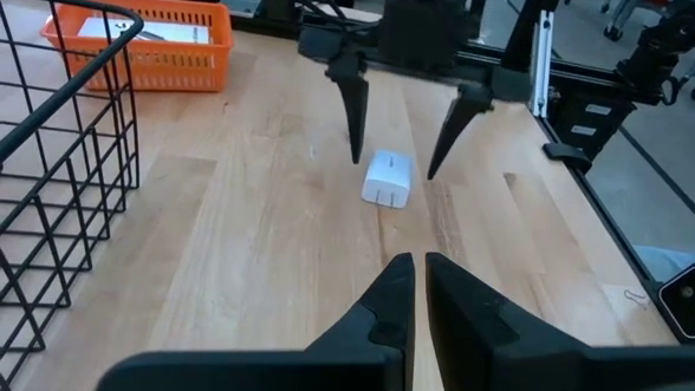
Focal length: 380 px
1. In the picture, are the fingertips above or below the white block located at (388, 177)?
below
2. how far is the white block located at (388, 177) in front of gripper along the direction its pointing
approximately 8.3 in
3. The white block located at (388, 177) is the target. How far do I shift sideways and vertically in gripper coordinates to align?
left: 0.2 in and down: 1.5 in
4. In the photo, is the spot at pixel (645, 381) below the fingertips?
yes
